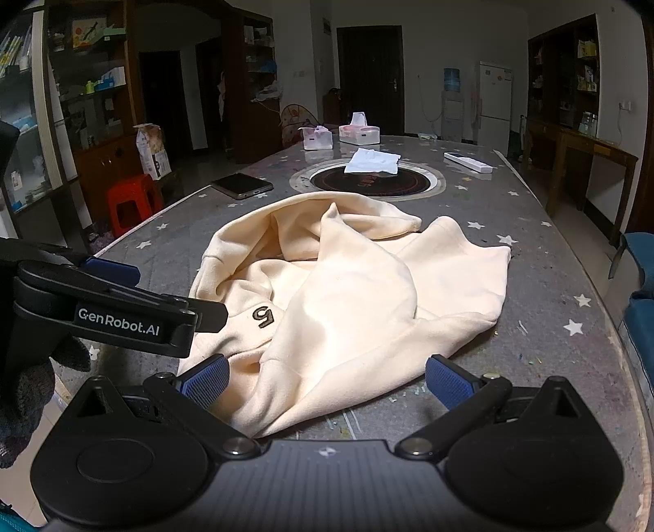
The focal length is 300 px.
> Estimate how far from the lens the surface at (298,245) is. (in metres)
I'd say 0.300 metres.
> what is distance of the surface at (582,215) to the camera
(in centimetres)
Estimated at 209.0 centimetres.
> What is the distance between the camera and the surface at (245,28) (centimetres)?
Roughly 271.2 centimetres from the viewpoint.
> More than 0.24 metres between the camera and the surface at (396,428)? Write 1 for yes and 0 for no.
0
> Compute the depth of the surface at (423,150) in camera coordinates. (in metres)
Somewhere near 0.809 metres.
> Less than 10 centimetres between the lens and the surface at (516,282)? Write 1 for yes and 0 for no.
0
